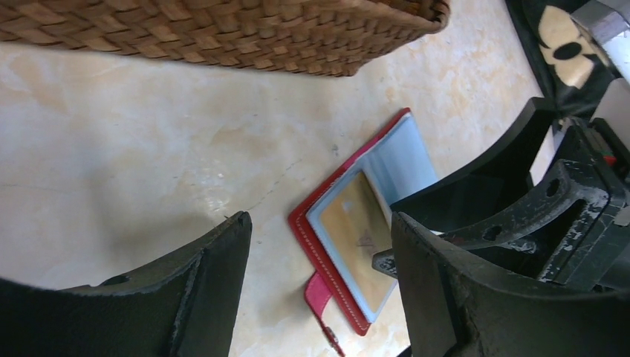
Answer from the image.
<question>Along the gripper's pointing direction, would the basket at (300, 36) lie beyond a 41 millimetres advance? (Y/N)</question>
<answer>Y</answer>
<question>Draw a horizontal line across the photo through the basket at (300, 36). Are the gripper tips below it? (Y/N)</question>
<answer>Y</answer>
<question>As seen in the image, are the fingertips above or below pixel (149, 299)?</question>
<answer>above</answer>
